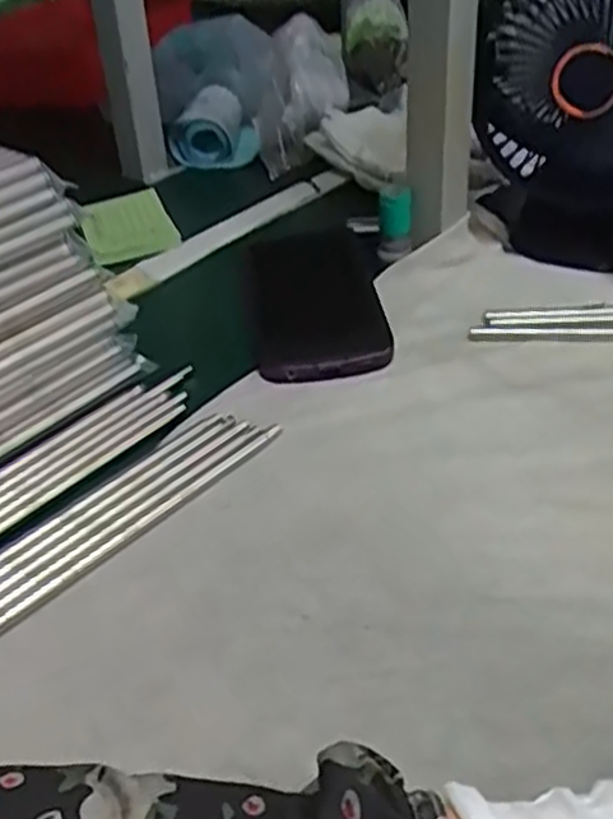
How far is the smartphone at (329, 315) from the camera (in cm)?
56.6
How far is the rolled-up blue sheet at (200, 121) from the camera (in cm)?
79.3
